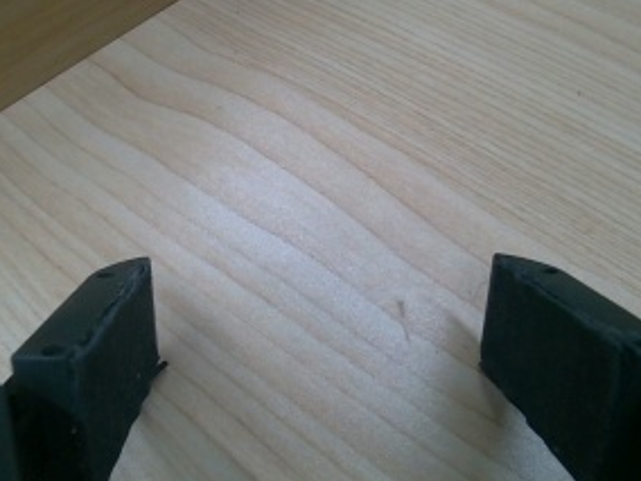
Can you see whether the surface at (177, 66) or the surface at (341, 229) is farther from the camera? The surface at (177, 66).
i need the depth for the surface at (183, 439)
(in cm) 9.2 cm.
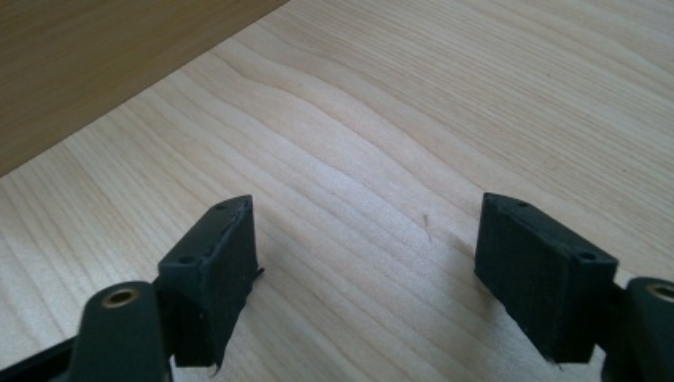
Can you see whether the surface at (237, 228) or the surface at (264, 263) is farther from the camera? The surface at (264, 263).
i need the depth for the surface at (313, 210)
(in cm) 11.3 cm.
